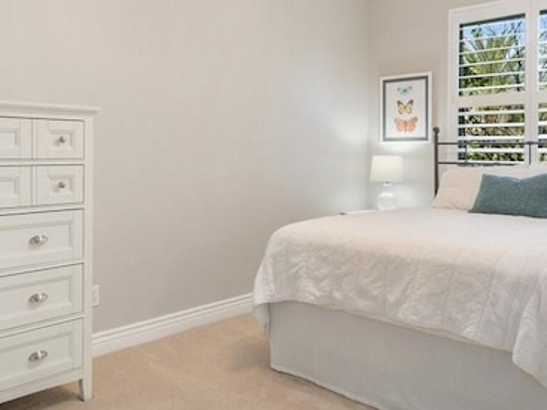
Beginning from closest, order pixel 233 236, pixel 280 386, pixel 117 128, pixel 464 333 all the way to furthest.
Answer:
pixel 464 333, pixel 280 386, pixel 117 128, pixel 233 236

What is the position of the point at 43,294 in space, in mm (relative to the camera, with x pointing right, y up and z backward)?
(-949, -369, -2374)

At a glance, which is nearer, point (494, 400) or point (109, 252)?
point (494, 400)

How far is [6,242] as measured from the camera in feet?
7.43

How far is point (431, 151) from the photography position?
455 cm

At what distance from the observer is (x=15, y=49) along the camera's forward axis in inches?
108

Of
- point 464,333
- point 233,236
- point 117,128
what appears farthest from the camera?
point 233,236

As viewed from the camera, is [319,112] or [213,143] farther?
[319,112]

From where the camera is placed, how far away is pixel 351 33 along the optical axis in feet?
15.6

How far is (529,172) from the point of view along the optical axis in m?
3.55

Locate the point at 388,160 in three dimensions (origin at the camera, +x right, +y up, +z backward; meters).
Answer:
(0.94, 0.37, -4.54)

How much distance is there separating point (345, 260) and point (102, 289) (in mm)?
1424

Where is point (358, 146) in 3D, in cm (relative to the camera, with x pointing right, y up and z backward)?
(75, 51, -490)

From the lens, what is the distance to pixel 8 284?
2.27 m

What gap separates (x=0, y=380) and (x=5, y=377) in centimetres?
2

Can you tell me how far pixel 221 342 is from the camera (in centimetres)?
334

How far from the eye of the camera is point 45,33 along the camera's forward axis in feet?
9.34

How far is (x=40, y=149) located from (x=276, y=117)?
2079 mm

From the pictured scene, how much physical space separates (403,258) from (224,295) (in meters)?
1.83

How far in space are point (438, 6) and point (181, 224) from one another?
2733 mm

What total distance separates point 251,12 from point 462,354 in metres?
2.73

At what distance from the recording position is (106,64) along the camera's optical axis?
3.09m

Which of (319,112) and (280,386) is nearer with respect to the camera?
(280,386)
